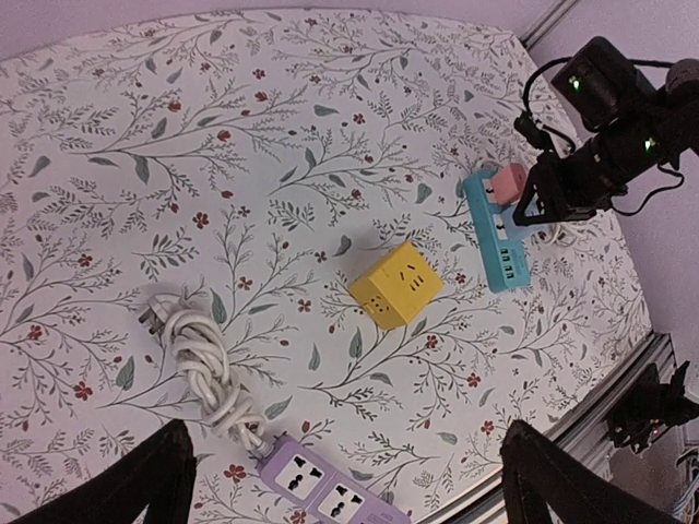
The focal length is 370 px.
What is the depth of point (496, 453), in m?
0.384
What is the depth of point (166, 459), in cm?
7.6
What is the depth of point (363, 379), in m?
0.363
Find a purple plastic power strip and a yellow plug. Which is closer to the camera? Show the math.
Purple plastic power strip: pixel (295, 472), depth ≈ 28.8 cm
Yellow plug: pixel (401, 284), depth ≈ 34.0 cm
Depths: 28.8 < 34.0
Closer to the camera: purple plastic power strip
